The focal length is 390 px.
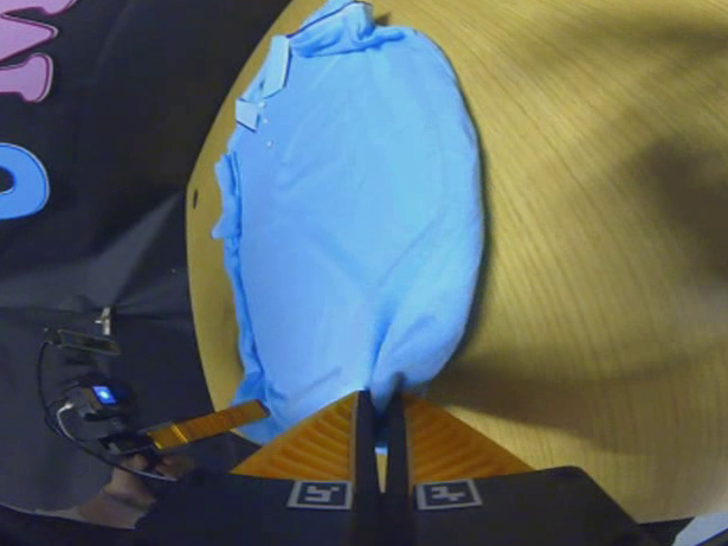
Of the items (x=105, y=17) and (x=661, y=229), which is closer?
(x=661, y=229)

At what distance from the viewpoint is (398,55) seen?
209 mm

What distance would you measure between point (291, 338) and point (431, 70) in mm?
276

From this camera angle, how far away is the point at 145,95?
1.808 ft

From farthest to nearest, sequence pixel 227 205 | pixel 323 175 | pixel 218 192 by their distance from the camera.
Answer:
pixel 218 192 → pixel 227 205 → pixel 323 175

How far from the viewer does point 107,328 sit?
0.86 meters

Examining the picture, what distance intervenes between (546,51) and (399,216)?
132 millimetres

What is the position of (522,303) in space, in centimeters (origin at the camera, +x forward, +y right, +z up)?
(15.7, 7.0, -1.6)

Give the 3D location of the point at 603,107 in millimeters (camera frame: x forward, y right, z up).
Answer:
(116, 97, 74)

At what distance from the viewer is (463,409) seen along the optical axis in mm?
185

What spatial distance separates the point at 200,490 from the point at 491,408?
14.4cm

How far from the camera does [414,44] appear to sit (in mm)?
198

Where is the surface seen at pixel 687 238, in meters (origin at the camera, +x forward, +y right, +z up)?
(0.096, 0.113, 0.011)

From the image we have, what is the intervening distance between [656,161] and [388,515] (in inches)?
5.95

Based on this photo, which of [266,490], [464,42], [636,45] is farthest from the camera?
[464,42]

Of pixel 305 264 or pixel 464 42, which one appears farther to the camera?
pixel 305 264

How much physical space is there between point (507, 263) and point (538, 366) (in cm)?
5.5

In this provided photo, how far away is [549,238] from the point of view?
14.4cm

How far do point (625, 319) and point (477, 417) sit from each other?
9.6 centimetres

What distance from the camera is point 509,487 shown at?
0.227 ft

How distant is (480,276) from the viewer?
0.18m

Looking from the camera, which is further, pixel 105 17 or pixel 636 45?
pixel 105 17

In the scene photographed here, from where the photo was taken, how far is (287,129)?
351mm
